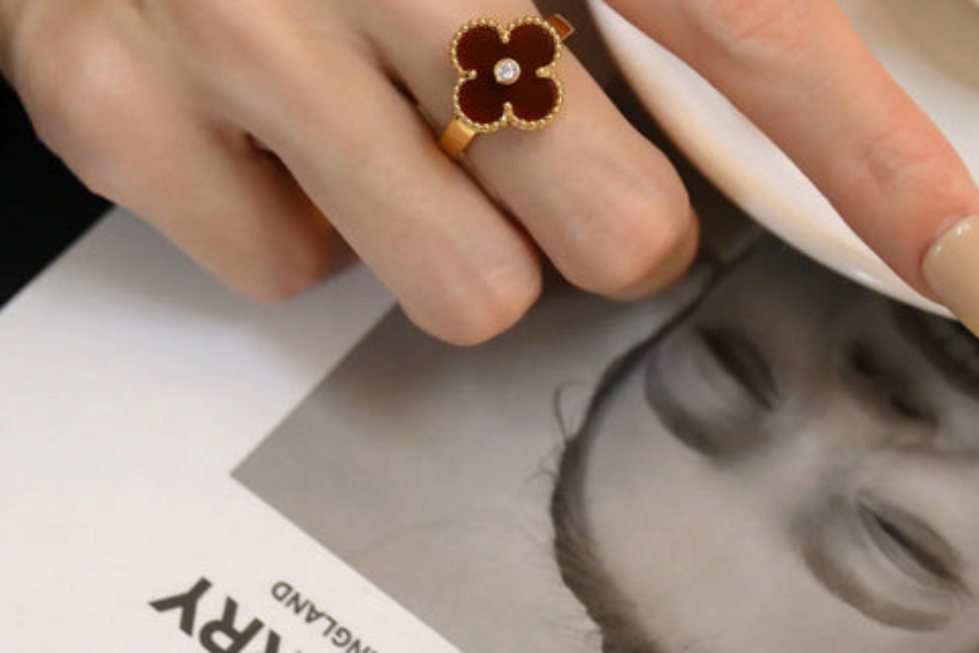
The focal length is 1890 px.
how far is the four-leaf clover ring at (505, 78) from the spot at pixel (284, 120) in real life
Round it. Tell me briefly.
Straight line: 3 centimeters.

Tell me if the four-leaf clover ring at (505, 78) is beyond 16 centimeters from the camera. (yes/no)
yes

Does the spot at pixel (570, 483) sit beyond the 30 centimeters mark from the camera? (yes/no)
no

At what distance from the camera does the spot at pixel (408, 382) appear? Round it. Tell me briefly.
Roughly 25 centimeters from the viewpoint.

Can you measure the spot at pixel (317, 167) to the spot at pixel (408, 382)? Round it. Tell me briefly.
3 centimeters or so.

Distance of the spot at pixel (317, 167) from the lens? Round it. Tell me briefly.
Depth: 23 centimeters.

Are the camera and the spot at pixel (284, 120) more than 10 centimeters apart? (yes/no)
yes

